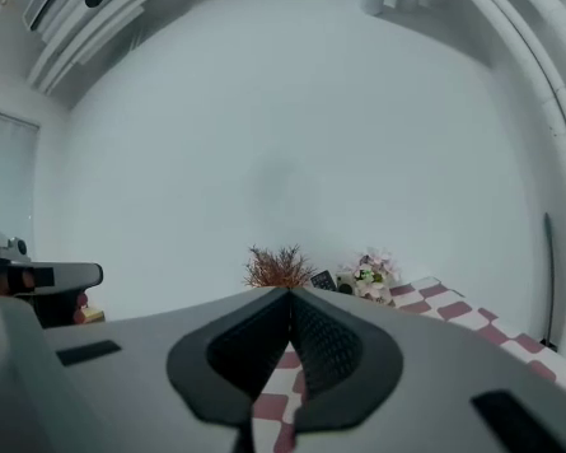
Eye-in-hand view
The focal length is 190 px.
[request] Say the depth of the spot at pixel (307, 71). Reply in plain English.
[reply] Seen from the camera, the spot at pixel (307, 71) lies at a depth of 656mm.
[request] What distance is there between the spot at pixel (463, 260) and the spot at pixel (307, 71)? Reply in plain English.
[reply] The estimated distance from the spot at pixel (307, 71) to the spot at pixel (463, 260) is 1009mm.
[request] What's the distance from my viewpoint to the spot at pixel (219, 220)? Reply in plain English.
[reply] The spot at pixel (219, 220) appears at a camera distance of 786mm.
[request] More than 1300mm between the camera and the spot at pixel (356, 87)? (Y/N)
[reply] N.
[request] Need depth of the spot at pixel (244, 139) from the camera. Reply in plain English.
[reply] As far as I can tell, the spot at pixel (244, 139) is 737mm from the camera.
[request] Which one is more in the foreground, the spot at pixel (373, 94) or the spot at pixel (138, 298)? Reply in plain English.
[reply] Measured from the camera, the closer of the spot at pixel (373, 94) and the spot at pixel (138, 298) is the spot at pixel (373, 94).
[request] Roughly how far is the spot at pixel (244, 139) from the spot at pixel (219, 220) in the actual scene? Reply in plain English.
[reply] From the spot at pixel (244, 139) to the spot at pixel (219, 220) it is 357mm.
